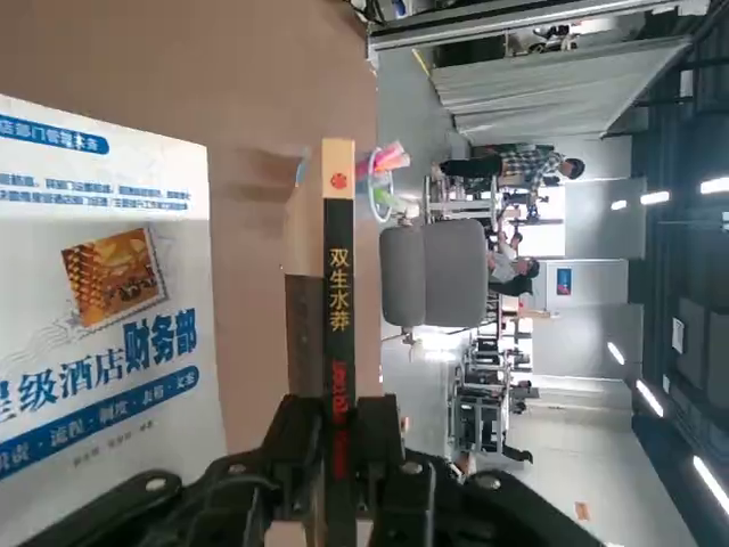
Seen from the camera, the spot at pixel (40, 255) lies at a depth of 20 cm.
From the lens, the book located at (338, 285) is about 13 cm away.
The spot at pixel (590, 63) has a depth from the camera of 433 cm.
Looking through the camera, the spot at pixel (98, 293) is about 23 cm away.
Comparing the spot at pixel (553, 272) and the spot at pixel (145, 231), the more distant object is the spot at pixel (553, 272).
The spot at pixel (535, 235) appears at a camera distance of 595 cm.
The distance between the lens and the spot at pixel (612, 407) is 601 cm.
